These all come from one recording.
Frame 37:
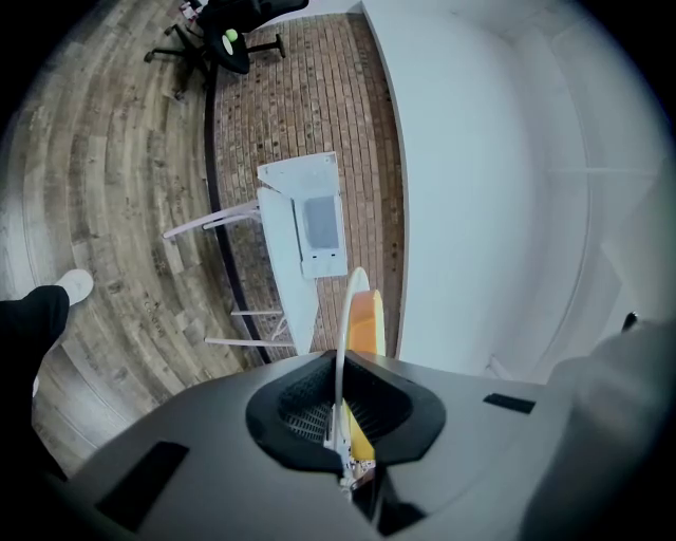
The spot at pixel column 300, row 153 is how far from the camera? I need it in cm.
92.0 cm
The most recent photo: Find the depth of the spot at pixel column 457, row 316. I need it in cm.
113.6 cm
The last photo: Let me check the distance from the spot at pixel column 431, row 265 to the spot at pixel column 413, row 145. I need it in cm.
78.9 cm
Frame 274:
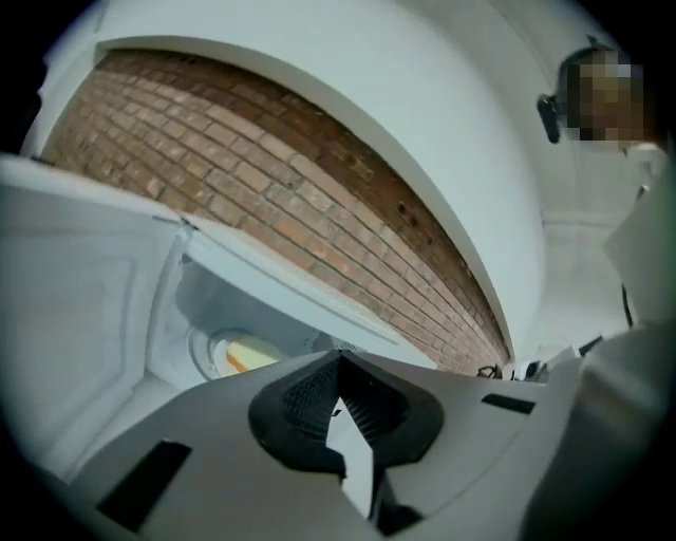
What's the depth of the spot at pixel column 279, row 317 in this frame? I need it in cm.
42.0 cm
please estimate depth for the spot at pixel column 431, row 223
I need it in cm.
58.2 cm
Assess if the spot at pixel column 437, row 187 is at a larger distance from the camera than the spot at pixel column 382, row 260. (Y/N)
N
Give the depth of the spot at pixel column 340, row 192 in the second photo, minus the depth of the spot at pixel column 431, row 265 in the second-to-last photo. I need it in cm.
-54.9 cm
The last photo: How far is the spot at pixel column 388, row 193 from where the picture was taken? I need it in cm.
50.6 cm
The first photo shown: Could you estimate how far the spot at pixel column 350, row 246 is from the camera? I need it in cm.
112.3 cm
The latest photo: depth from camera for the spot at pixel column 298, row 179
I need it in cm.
41.8 cm
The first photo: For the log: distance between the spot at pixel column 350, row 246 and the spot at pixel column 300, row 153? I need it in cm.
73.3 cm
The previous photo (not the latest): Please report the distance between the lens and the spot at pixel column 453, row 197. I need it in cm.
85.2 cm
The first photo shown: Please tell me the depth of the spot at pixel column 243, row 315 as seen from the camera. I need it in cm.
130.6 cm
